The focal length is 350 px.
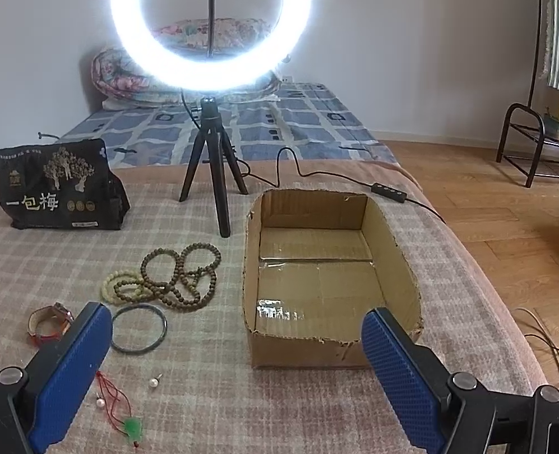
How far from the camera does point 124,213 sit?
544mm

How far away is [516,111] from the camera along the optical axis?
1.646m

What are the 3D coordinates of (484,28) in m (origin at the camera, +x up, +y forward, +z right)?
(1.118, 1.512, 1.249)

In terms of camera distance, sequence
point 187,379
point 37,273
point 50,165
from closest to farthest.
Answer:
point 187,379 → point 37,273 → point 50,165

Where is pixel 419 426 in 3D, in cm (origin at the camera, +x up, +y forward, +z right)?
(-4.9, 7.1, 3.6)

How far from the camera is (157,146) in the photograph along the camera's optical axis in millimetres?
833

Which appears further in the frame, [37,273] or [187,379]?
[37,273]

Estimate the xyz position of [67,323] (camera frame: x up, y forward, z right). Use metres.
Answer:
(-0.112, 0.322, -0.233)

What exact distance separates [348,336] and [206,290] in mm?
179

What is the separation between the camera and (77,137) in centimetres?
95.2

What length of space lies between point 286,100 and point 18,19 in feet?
3.364

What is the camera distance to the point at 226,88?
0.451 meters

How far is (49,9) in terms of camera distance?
29.91 inches

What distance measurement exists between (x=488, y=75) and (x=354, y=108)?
0.929 meters

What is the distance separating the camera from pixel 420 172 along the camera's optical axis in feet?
5.074

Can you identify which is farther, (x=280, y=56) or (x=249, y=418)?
(x=280, y=56)

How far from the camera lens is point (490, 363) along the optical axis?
318 mm

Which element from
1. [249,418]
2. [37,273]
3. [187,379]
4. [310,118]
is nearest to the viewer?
[249,418]

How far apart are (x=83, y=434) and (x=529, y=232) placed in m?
1.515

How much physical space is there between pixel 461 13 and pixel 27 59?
2061 mm

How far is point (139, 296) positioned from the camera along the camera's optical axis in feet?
1.290

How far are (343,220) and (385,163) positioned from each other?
1.044ft

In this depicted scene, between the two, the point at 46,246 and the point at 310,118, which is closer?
the point at 46,246
